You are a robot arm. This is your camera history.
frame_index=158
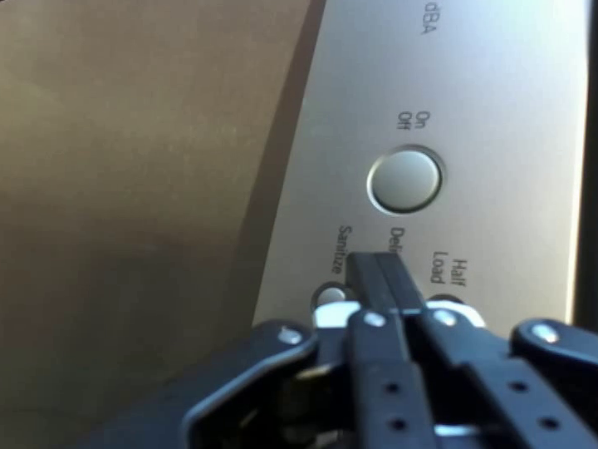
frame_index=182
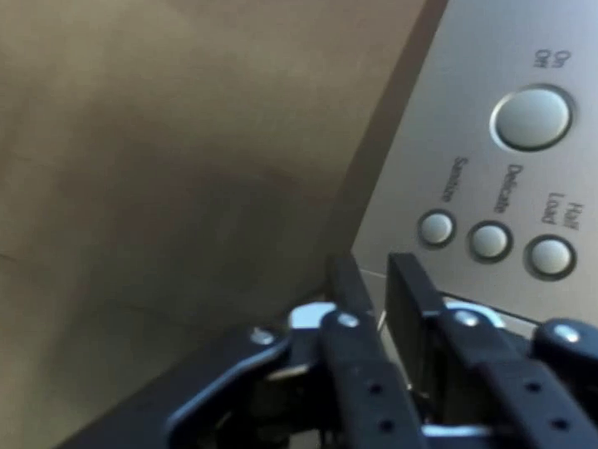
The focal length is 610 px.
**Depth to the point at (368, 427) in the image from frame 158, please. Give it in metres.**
0.09m, roughly.

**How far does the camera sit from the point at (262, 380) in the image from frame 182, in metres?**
About 0.11m from the camera.

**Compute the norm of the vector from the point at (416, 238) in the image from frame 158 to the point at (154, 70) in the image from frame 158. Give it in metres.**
My estimate is 0.17m.

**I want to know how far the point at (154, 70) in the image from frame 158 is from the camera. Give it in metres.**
0.29m.

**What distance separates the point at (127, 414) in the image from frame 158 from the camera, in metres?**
Roughly 0.10m.

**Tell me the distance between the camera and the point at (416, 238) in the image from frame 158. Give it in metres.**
Around 0.19m.

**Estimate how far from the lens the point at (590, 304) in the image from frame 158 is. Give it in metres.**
0.16m from the camera.

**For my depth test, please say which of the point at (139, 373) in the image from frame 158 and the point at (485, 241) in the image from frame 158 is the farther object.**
The point at (139, 373) in the image from frame 158.

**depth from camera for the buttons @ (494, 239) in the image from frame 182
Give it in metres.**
0.19m.

